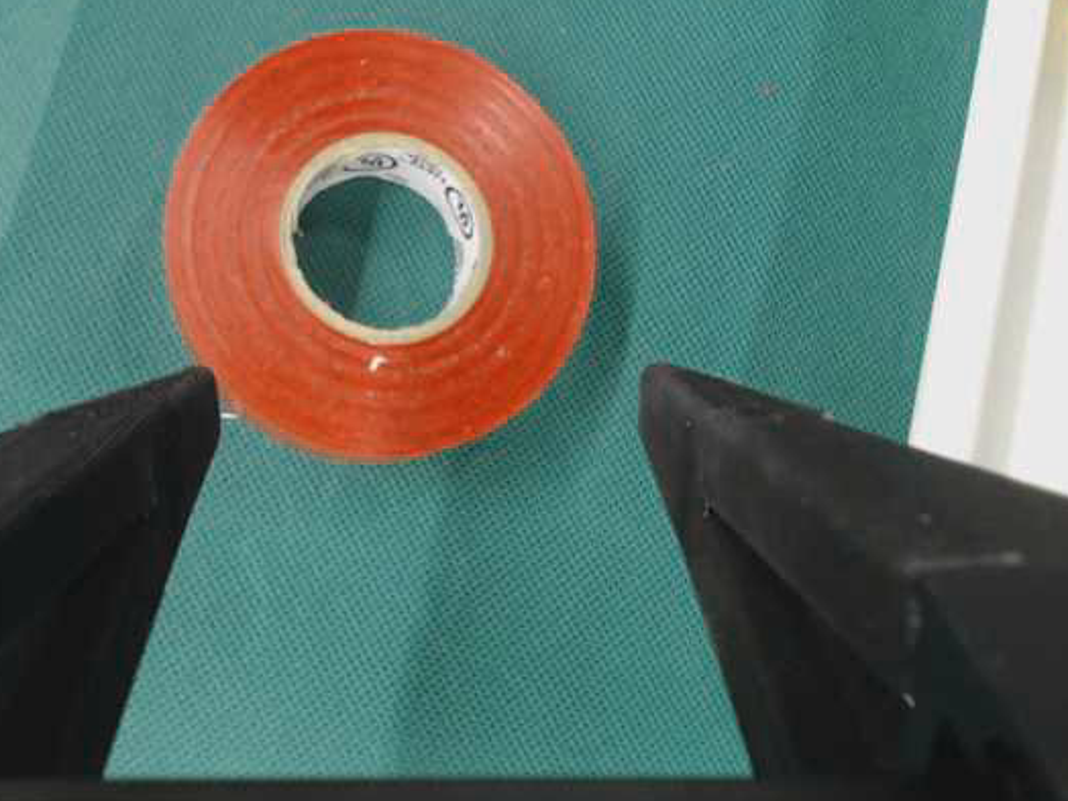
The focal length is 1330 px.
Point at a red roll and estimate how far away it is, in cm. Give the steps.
Location: (404, 109)
Endpoints: (380, 31), (380, 461)
Apparent span = 461 - 31 = 430 px
Actual span ≈ 7.4 cm
Depth = focal length · actual span / apparent span = 1330 · 7.4 / 430 = 22.9 cm
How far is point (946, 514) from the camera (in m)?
0.098
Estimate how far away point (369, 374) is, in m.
0.219
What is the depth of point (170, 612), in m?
0.225
